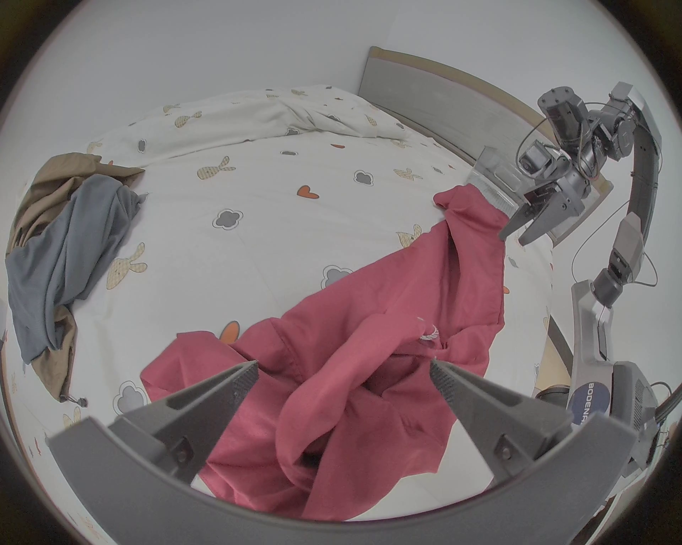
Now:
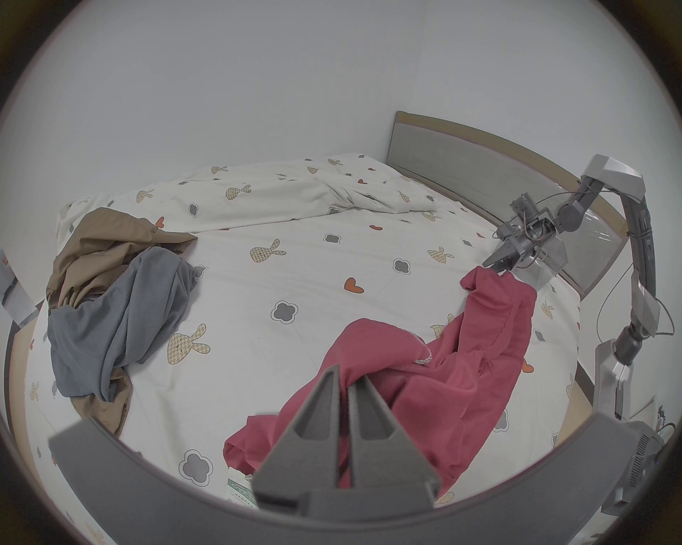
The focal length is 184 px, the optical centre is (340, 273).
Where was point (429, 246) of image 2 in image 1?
[396, 166]
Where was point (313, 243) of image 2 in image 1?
[266, 158]
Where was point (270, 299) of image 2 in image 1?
[213, 210]
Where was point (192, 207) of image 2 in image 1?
[140, 143]
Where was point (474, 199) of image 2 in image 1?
[448, 136]
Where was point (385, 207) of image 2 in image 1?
[350, 129]
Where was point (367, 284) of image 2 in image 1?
[323, 191]
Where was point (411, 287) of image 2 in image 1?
[373, 196]
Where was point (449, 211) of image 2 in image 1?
[420, 143]
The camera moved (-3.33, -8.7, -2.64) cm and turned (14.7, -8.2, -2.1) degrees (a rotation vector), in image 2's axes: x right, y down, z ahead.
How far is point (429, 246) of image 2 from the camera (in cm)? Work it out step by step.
Same point in image 1: (396, 166)
Lens distortion: too large to triangulate
Depth ~ 50.8 cm
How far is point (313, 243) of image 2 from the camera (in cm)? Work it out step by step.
Same point in image 1: (266, 158)
Lens distortion: too large to triangulate
Depth ~ 45.6 cm
